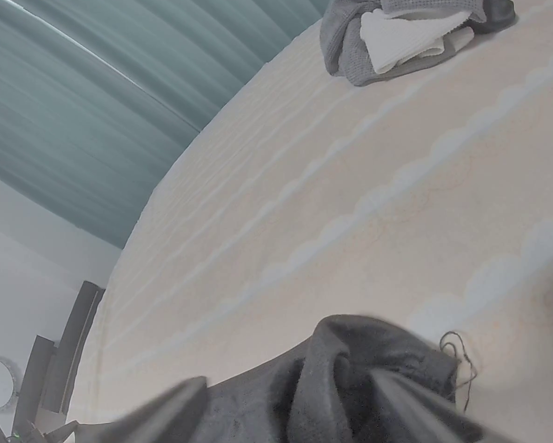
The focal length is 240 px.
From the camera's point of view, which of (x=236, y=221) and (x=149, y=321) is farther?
(x=149, y=321)

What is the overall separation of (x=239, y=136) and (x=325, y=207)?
360mm

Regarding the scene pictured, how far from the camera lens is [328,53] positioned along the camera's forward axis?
0.282 meters

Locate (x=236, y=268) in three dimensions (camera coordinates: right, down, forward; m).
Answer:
(-0.036, 0.042, 0.212)

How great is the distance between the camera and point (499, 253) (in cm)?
7.7

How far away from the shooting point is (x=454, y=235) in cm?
9.6

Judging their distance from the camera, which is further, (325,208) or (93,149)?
(93,149)

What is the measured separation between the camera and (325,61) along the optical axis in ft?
0.973

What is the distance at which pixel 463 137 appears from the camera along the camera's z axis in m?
0.117

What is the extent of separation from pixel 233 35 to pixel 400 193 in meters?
1.379

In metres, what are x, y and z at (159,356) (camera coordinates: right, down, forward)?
(-0.138, 0.151, 0.235)

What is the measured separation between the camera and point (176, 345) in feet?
0.718

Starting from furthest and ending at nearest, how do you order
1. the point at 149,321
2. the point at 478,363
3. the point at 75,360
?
the point at 75,360 > the point at 149,321 > the point at 478,363

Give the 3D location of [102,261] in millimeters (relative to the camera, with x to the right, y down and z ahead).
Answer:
(-1788, 355, 2120)

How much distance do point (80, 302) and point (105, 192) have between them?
100.4 cm

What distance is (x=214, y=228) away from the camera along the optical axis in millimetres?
301

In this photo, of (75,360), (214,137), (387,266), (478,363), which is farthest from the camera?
(75,360)

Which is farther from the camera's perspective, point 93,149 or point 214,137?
point 93,149

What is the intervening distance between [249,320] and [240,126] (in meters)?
0.465

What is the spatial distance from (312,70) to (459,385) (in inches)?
18.29

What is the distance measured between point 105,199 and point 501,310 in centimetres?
236.7

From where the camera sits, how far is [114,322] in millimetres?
498

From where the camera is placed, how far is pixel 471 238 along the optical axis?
0.293 feet
